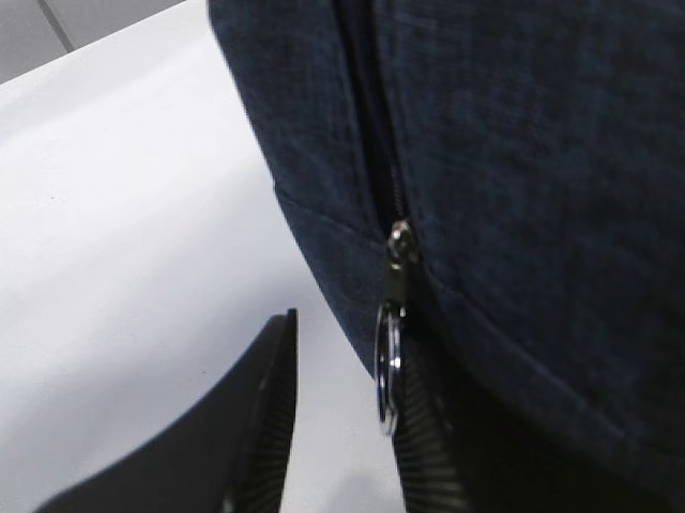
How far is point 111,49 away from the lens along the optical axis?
1.848 feet

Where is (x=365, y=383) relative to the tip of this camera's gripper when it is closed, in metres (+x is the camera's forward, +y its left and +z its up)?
(0.073, -0.009, -0.029)

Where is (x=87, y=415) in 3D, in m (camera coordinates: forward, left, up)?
(0.213, 0.104, -0.072)

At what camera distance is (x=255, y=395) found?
83mm

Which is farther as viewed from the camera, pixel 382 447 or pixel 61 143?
pixel 61 143

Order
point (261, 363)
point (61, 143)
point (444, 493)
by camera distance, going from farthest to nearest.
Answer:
1. point (61, 143)
2. point (261, 363)
3. point (444, 493)

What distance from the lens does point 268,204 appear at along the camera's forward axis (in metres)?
0.286

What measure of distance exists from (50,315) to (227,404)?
224 mm

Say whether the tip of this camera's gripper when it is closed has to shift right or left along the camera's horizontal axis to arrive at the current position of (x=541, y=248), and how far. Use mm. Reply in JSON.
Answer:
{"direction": "right", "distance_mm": 29}

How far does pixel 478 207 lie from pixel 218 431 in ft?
0.165

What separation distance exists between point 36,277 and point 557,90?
11.88 inches

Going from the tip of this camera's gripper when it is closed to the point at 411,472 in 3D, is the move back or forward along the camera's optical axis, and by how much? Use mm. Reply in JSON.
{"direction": "back", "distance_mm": 27}

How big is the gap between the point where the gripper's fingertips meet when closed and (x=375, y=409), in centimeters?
7.4

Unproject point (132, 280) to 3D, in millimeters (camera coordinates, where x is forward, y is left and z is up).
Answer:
(267, 108, -22)

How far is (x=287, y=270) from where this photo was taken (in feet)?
0.801

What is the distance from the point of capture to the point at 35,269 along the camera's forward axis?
0.296 metres

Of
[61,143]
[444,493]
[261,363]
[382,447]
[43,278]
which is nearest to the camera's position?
[444,493]

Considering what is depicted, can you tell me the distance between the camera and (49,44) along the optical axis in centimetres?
76.0

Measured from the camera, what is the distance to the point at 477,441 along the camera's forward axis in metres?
0.070

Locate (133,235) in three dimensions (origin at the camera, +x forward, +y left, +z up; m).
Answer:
(0.297, 0.119, 0.001)

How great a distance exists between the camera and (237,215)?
286 millimetres

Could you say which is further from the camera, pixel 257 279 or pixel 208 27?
pixel 208 27

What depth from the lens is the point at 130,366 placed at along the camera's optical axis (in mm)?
226

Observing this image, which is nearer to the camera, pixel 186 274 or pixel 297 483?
pixel 297 483

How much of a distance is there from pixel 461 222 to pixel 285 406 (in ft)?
0.162

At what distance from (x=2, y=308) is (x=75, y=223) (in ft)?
0.213
